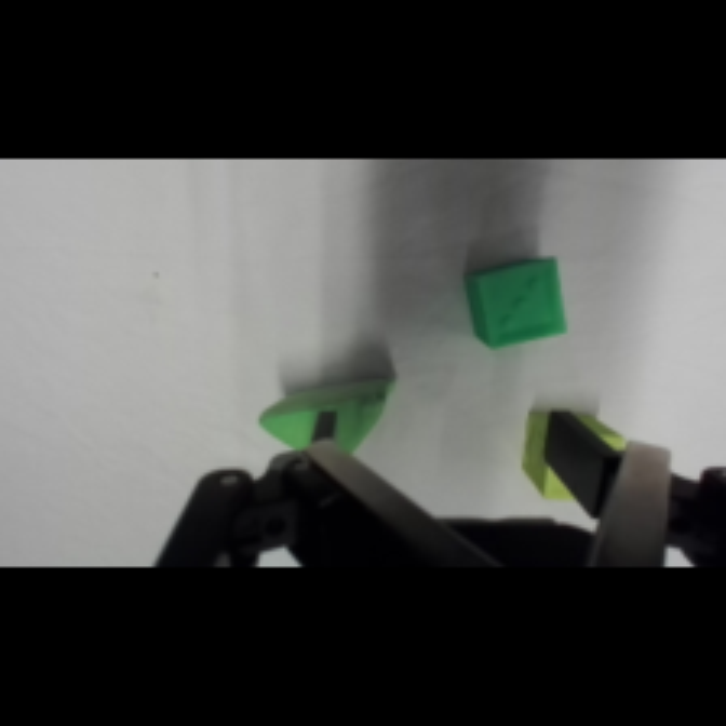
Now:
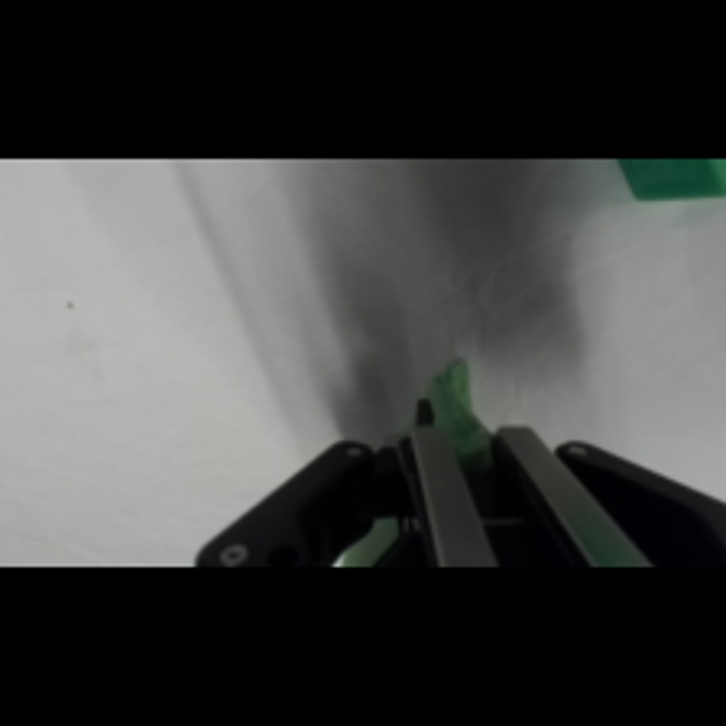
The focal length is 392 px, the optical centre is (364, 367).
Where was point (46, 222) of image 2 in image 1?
[167, 226]
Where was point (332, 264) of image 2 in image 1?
[318, 309]
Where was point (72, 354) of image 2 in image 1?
[142, 302]
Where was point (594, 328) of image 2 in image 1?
[440, 391]
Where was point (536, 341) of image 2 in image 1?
[410, 388]
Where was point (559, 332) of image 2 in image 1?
[422, 387]
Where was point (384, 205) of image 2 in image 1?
[355, 291]
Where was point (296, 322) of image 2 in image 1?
[287, 332]
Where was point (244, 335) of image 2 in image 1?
[254, 329]
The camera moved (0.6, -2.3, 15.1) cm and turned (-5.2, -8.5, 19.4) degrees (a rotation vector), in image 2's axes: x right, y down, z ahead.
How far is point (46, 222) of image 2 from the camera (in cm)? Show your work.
Same point in image 1: (167, 226)
Lens distortion: small
With the camera's turn undone = (167, 226) rotated by (5.2, 8.5, -19.4) degrees = (191, 259)
Disparity in x = 191 - 46 = 145 px
Pixels from centre = 191 - 364 = -173 px
Depth = (focal length · move right - pixels from centre · move ahead) / disparity = (392 · 0.6 - (-173) · 15.1) / 145 = (235.2 - (-2612.3)) / 145 = 2847.5 / 145 = 19.6 cm
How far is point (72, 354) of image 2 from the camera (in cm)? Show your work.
Same point in image 1: (142, 302)
Lens distortion: small
With the camera's turn undone = (142, 302) rotated by (5.2, 8.5, -19.4) degrees = (197, 335)
Disparity in x = 197 - 72 = 125 px
Pixels from centre = 197 - 364 = -167 px
Depth = (focal length · move right - pixels from centre · move ahead) / disparity = (392 · 0.6 - (-167) · 15.1) / 125 = (235.2 - (-2521.7)) / 125 = 2756.9 / 125 = 22.1 cm
